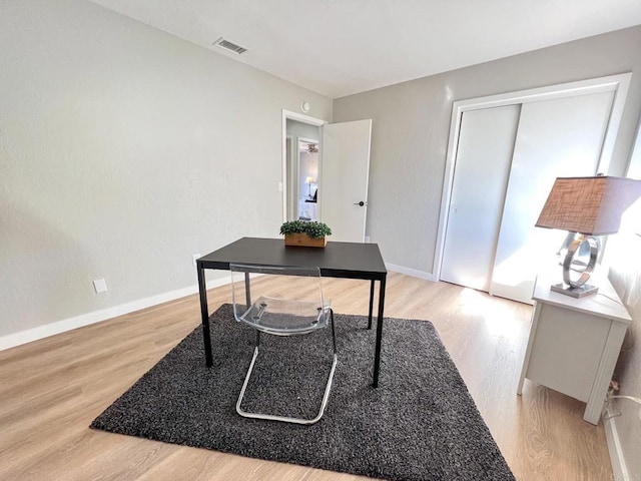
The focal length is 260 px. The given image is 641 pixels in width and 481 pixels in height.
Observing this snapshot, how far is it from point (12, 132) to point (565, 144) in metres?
4.19

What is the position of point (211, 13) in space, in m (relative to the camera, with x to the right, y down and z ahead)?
(-0.80, -1.68, 1.92)

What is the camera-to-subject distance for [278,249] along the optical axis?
1688 mm

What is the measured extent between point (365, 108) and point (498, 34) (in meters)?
1.65

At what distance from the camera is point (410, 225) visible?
3.34 meters

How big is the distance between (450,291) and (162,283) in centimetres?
303

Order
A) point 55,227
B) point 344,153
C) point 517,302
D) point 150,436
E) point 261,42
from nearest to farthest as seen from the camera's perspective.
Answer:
point 150,436 < point 55,227 < point 261,42 < point 517,302 < point 344,153

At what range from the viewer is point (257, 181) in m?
3.08

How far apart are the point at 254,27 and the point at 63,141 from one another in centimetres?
165

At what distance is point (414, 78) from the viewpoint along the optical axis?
2988 mm

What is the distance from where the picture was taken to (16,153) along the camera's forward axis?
1687mm

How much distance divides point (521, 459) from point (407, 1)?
2.64 metres

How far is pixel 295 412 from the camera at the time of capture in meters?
1.34

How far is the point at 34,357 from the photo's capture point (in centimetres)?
171

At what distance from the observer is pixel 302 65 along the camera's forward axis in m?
2.74

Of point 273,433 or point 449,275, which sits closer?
point 273,433

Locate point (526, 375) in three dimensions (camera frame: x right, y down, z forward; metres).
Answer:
(1.16, 0.76, 1.47)

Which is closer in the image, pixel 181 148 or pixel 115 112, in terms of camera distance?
pixel 115 112

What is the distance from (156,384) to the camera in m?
1.50

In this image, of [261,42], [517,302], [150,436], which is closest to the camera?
[150,436]

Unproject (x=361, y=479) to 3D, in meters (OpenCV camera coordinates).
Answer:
(0.16, 0.97, 1.05)

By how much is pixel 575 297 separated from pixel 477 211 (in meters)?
1.67

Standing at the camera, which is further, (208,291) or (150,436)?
(208,291)
